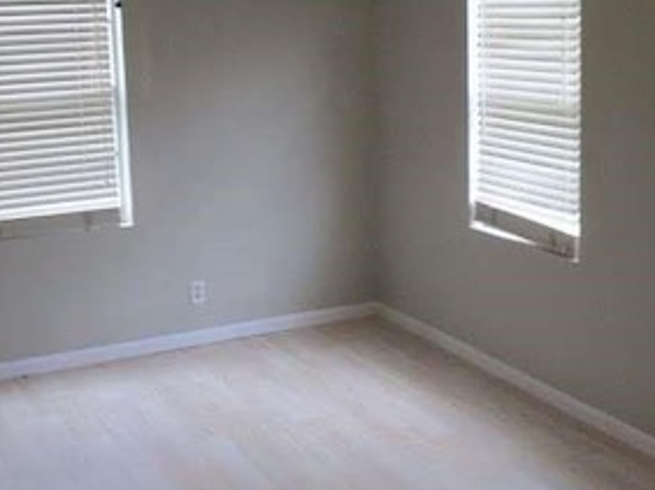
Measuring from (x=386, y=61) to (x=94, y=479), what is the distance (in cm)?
272

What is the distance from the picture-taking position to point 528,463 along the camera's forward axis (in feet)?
13.5

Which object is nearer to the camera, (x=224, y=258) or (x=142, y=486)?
(x=142, y=486)

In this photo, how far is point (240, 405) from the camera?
16.0 ft

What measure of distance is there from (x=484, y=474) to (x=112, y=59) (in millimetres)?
2733

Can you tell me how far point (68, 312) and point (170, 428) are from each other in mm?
1082

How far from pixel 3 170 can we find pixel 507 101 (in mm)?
2422

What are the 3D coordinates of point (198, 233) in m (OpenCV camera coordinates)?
(-0.67, -0.07, 5.61)

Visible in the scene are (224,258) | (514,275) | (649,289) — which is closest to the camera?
(649,289)

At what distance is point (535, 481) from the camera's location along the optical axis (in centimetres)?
397

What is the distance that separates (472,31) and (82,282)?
7.53 feet

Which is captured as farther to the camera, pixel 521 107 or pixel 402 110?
pixel 402 110

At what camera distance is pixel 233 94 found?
5541 mm

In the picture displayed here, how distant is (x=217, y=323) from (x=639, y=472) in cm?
255

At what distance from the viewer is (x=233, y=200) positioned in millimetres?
5660

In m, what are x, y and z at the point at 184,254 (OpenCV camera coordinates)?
(-0.74, 0.04, 5.60)

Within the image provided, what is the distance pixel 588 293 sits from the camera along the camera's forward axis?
436 centimetres

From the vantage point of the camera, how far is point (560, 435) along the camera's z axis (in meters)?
4.37

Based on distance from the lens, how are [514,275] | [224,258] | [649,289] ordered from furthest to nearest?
[224,258], [514,275], [649,289]

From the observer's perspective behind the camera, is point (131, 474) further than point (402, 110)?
No

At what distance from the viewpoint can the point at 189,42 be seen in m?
5.38

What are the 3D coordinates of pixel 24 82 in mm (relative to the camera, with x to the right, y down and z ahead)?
(-1444, -782, 5148)

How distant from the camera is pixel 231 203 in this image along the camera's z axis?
5.66 m
